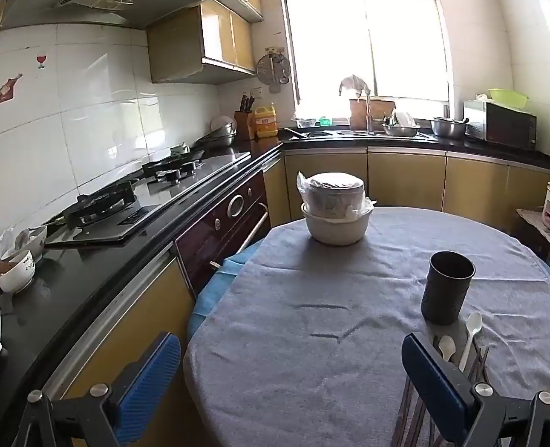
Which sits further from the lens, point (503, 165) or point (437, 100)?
point (437, 100)
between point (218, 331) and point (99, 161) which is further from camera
point (99, 161)
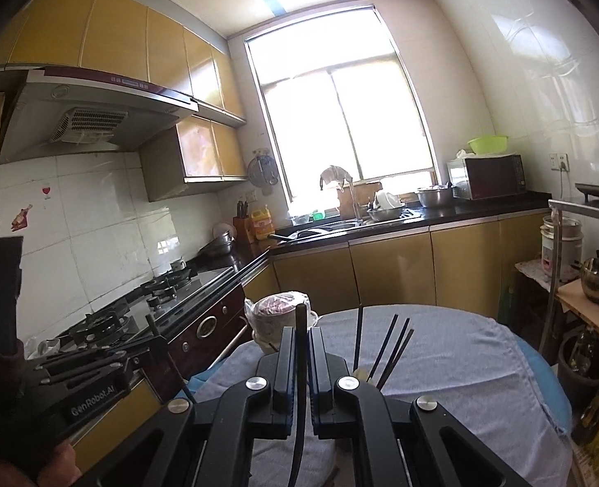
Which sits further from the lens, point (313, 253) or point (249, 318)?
point (313, 253)
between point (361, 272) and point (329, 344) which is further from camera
point (361, 272)
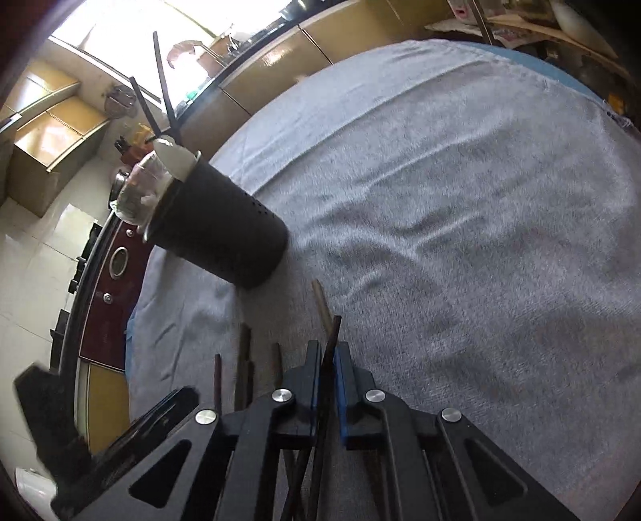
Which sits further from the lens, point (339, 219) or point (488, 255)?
point (339, 219)
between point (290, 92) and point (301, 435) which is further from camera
point (290, 92)
